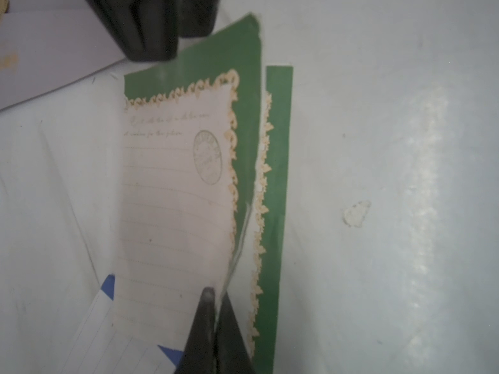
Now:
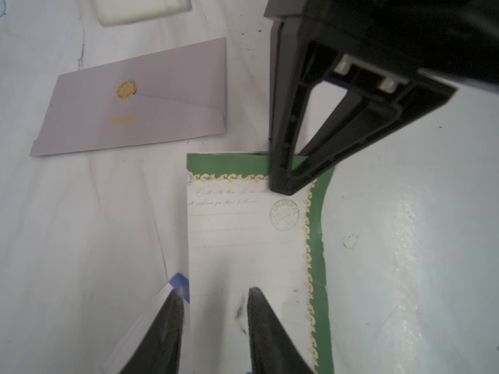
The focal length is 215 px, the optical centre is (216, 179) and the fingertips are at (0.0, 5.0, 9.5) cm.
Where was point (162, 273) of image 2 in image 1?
[92, 277]
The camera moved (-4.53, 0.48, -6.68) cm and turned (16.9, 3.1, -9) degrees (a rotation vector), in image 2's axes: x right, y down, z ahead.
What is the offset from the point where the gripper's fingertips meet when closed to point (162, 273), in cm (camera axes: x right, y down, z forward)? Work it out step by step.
Match in image 1: (92, 277)
Lens distortion: small
Corrected for the turn = (92, 277) rotated by (-16.9, -3.1, 9) degrees = (26, 345)
Shift in x = 26 - 162 = -136 px
Pixels from centre = 26 - 216 = -190 px
Depth = (focal length · move right - pixels from centre · move ahead) / shift = (215 · (-4.53) - (-190) · (-6.68)) / (-136) = (-973.95 - 1269.2) / (-136) = -2243.15 / (-136) = 16.5 cm
Right of the camera ≈ -4.2 cm
Down from the camera ≈ 6.8 cm
From the fingertips = (right, down, depth) - fingertips = (-4.2, 6.8, 16.5) - (0.0, 5.0, 9.5) = (-4.2, 1.8, 7.0) cm
Between the fingers? no
